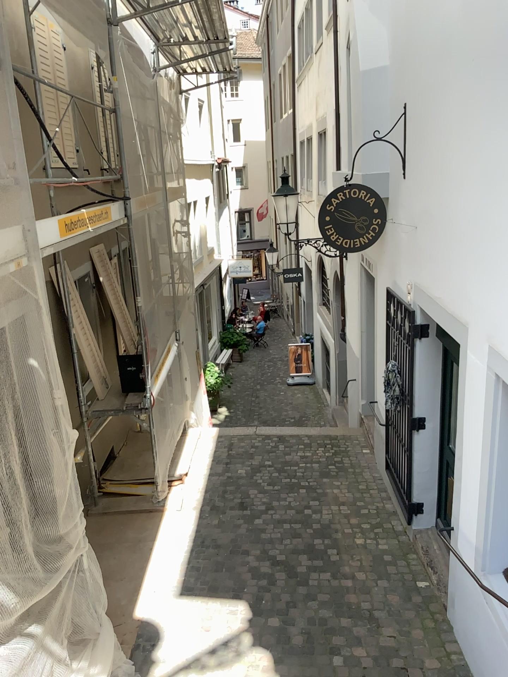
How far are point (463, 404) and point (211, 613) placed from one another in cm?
250

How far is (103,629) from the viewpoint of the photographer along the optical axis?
3639mm

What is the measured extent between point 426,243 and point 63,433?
111 inches

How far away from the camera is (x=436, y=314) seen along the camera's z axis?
4.21 metres

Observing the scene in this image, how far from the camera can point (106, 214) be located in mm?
4305

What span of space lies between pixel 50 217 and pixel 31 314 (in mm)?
984

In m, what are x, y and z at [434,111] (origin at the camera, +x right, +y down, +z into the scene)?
(1.19, -1.50, 3.77)

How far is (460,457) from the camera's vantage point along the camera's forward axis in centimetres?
350

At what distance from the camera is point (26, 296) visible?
9.06ft

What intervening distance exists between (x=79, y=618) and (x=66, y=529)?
712 mm

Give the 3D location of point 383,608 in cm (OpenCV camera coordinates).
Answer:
(98, 208, 433)

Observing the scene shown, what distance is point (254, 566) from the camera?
4.97 m

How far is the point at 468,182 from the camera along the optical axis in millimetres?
3186

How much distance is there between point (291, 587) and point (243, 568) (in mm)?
499

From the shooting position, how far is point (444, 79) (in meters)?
3.52

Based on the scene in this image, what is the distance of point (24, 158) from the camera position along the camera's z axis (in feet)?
9.12

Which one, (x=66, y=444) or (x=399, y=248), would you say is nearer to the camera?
(x=66, y=444)

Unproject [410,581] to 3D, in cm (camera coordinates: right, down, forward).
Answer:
(128, 203, 467)

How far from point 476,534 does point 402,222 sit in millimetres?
2525
